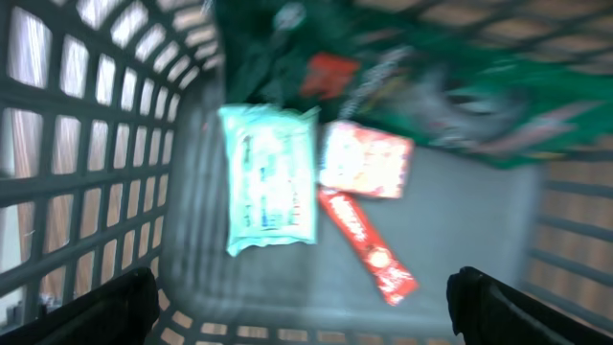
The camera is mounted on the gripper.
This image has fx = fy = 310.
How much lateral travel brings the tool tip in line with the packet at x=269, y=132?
3.0 cm to the left
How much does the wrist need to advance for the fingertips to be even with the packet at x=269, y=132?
about 17.3 cm
